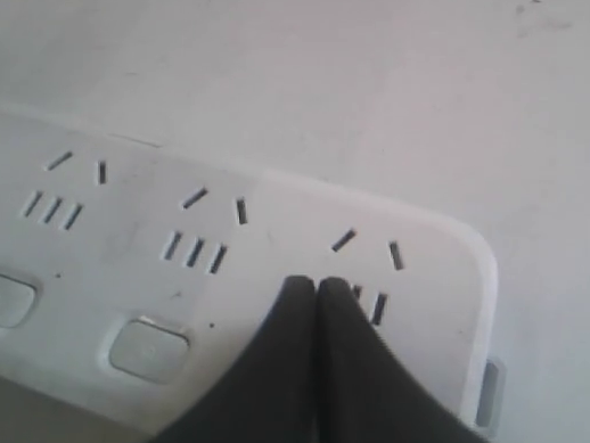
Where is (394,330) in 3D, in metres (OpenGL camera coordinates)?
(0.022, -0.024, -0.124)

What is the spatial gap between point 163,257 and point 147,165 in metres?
0.026

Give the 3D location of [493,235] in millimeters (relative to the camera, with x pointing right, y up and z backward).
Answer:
(56, -4, -156)

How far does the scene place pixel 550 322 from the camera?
0.473ft

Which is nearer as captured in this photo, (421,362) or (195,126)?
(421,362)

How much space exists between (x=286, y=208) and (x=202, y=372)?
0.041 meters

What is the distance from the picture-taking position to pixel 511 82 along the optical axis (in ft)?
0.582

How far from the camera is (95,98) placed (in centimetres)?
19.3

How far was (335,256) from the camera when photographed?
13.2 centimetres

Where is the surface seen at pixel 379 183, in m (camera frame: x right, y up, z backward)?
(0.025, 0.011, -0.167)

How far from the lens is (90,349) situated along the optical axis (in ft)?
0.427

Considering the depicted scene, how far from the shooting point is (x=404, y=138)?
173mm

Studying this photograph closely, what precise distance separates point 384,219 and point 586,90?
9.0 cm

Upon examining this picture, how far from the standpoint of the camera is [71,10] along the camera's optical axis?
214 mm

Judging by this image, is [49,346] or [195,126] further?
[195,126]

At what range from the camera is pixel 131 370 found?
127 millimetres

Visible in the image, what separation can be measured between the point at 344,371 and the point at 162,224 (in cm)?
6.9

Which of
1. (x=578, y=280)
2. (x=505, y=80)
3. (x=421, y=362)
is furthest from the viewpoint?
(x=505, y=80)

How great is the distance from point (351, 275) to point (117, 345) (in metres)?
0.054

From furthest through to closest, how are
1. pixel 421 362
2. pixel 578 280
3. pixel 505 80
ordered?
pixel 505 80 → pixel 578 280 → pixel 421 362

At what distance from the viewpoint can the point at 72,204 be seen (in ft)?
0.470

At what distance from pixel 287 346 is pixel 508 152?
0.351 ft
